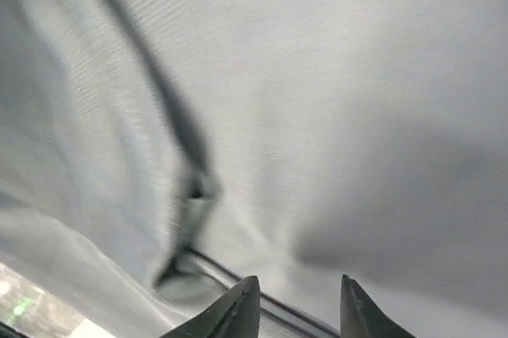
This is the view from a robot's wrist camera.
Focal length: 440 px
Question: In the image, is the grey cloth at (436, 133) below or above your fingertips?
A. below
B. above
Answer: B

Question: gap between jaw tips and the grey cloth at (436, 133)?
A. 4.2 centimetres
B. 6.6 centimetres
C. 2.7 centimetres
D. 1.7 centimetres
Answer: B

